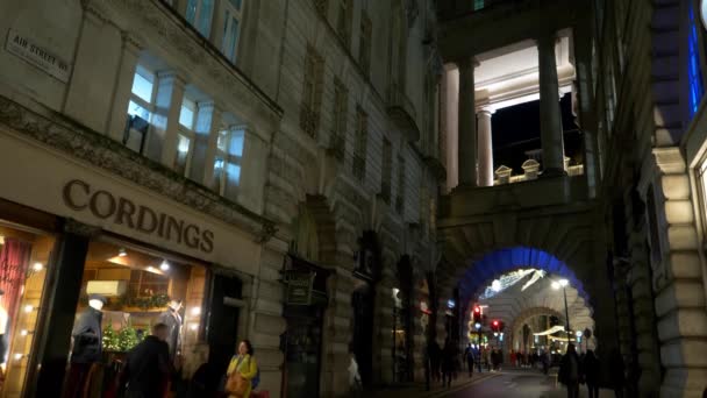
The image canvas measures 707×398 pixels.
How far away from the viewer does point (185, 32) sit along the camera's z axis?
394 inches

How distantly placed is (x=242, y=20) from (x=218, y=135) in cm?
303

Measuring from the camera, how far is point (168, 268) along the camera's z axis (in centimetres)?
1021

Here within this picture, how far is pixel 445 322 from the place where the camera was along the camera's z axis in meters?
28.5

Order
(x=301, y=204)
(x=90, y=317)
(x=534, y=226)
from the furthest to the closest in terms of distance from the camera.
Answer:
(x=534, y=226) → (x=301, y=204) → (x=90, y=317)

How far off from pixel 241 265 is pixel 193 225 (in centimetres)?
161

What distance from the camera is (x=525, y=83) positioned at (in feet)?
128

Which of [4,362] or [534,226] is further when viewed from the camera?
[534,226]

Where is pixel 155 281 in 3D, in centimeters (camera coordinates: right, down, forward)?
(-369, 153, 1047)

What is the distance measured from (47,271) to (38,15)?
11.4ft

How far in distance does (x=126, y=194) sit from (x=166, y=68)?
2.59 metres

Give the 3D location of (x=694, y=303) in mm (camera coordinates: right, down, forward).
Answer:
(5793, 1767, 9539)

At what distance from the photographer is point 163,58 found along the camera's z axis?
9758 millimetres

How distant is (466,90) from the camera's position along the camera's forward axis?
32219 millimetres

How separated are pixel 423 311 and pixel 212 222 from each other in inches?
566

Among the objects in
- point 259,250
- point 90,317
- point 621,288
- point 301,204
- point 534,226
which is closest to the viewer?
point 90,317

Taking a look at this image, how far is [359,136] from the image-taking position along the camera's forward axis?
1847 centimetres

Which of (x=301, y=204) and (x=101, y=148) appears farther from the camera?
(x=301, y=204)

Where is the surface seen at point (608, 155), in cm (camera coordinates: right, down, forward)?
(857, -146, 1888)

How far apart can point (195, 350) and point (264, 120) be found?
6.12 meters

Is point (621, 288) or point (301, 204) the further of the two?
point (621, 288)

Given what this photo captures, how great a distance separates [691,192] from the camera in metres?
10.1

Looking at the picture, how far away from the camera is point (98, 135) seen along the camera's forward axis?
8.08m
